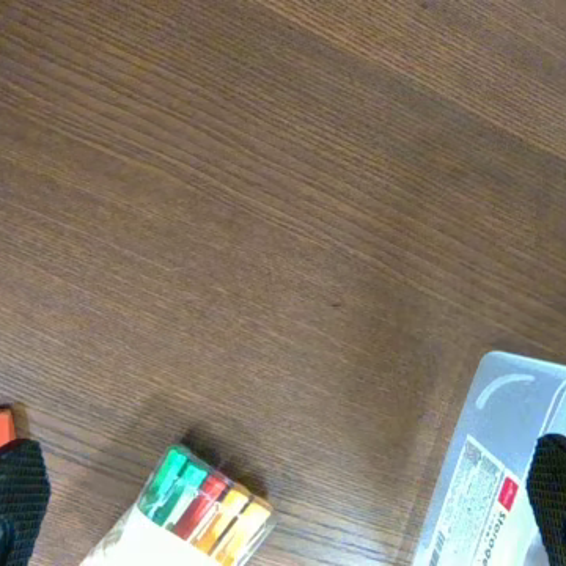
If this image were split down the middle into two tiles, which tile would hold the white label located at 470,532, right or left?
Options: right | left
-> right
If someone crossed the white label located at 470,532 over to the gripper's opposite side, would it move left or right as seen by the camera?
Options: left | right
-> left
